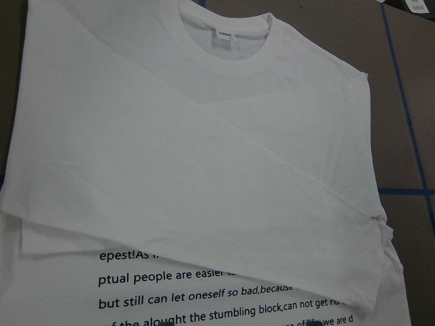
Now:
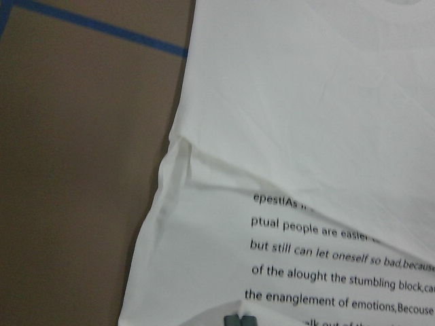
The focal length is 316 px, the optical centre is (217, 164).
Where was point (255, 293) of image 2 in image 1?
out of view
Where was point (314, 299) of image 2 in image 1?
out of view
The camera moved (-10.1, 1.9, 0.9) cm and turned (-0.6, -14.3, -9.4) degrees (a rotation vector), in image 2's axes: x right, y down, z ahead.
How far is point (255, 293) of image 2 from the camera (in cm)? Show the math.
In image 1: out of view, so can't triangulate
Estimated depth ≈ 25.9 cm
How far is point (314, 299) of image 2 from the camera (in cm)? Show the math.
In image 1: out of view, so can't triangulate
Estimated depth ≈ 26.6 cm
